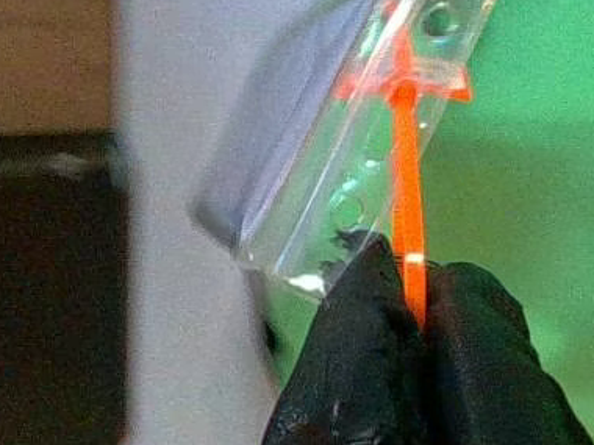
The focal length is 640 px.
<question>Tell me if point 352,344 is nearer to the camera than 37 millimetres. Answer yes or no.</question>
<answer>no</answer>
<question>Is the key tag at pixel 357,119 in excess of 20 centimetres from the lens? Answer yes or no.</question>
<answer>no</answer>
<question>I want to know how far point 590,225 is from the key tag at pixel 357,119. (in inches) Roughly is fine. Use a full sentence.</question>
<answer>The direct distance between point 590,225 and the key tag at pixel 357,119 works out to 5 inches.</answer>
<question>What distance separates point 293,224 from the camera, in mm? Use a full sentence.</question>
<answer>Point 293,224 appears at a camera distance of 121 millimetres.</answer>
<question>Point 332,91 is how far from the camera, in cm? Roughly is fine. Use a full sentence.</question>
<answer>Point 332,91 sits 12 centimetres from the camera.</answer>
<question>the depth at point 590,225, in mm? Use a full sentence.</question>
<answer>From the viewpoint of this photo, point 590,225 is 194 millimetres away.</answer>
